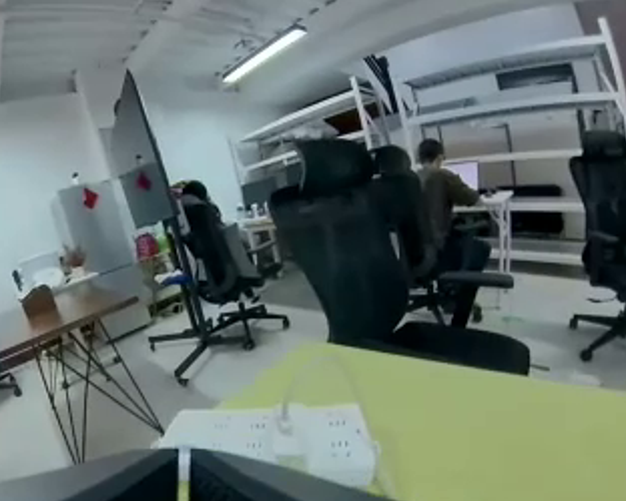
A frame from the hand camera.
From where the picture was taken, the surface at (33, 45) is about 168.0 centimeters away.
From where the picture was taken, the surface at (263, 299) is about 299.2 centimeters away.
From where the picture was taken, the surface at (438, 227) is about 190.8 centimeters away.
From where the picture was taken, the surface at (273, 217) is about 82.9 centimeters away.
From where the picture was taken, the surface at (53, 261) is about 155.5 centimeters away.
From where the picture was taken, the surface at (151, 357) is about 191.3 centimeters away.
